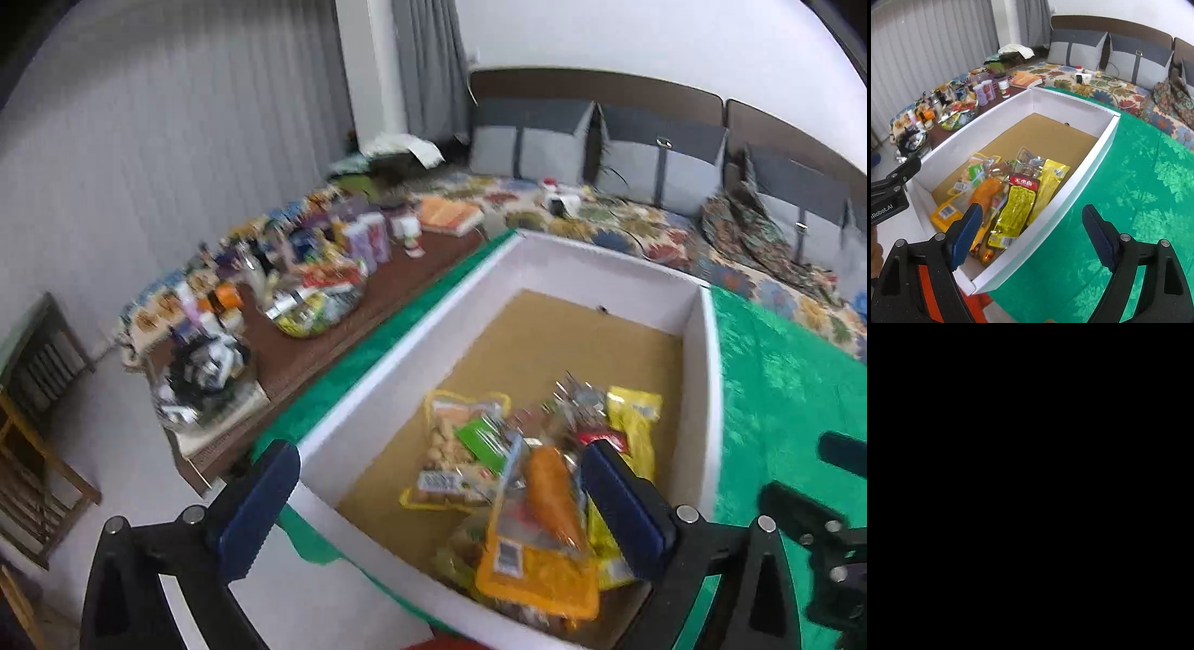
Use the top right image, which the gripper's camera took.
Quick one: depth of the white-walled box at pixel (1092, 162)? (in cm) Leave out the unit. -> 25.5
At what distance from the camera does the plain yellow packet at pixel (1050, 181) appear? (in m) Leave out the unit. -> 0.325
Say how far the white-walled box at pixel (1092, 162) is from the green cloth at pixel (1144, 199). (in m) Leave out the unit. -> 0.181
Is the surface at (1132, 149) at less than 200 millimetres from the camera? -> No
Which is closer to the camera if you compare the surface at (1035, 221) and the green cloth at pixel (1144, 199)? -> surface at (1035, 221)
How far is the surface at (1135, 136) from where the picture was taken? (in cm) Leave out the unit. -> 42.0
